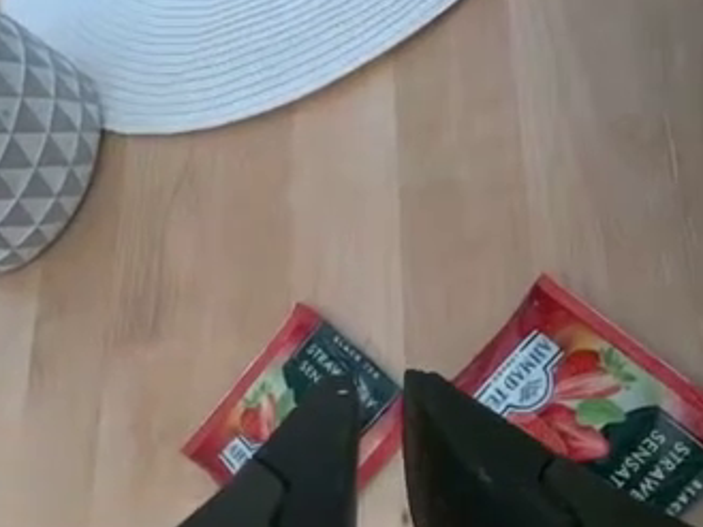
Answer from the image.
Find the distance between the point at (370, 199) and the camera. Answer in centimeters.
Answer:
roughly 27.5 centimeters
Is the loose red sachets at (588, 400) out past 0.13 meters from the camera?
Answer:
yes
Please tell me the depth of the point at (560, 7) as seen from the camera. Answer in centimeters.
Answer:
roughly 26.8 centimeters
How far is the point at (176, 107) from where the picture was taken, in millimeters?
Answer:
roughly 331 millimeters
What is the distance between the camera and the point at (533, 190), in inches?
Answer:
roughly 9.8 inches
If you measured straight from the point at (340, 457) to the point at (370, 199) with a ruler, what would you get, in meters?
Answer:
roughly 0.206 meters
